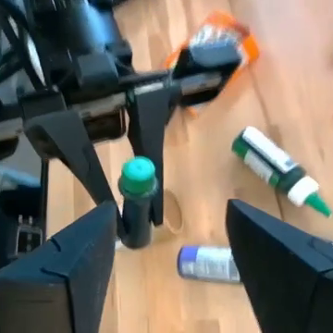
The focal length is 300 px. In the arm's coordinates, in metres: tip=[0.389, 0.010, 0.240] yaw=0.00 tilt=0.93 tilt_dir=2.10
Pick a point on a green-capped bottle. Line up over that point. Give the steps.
Green-capped bottle: pixel (138, 200)
Going straight down, the gripper lands at: (298, 263)
Gap right in the image ≈ -0.030 m
Gap up in the image ≈ 0.015 m
Image right, in the arm's axes = (cos(yaw), sin(yaw)) = (cos(0.00), sin(0.00)) = (1.000, 0.000)
Image up, in the arm's axes = (-sin(yaw), cos(yaw)) = (0.000, 1.000)
Move = gap right × image right + gap up × image up = -0.030 × (1.000, 0.000) + 0.015 × (0.000, 1.000) = (-0.030, 0.015) m
Target = tip + move = (0.389, 0.010) + (-0.030, 0.015) = (0.359, 0.025) m
Distance to move = √((-0.030)² + 0.015²) = 0.034 m
Already lined up (within 0.02 m)? 0.034 ≥ 0.02, so no
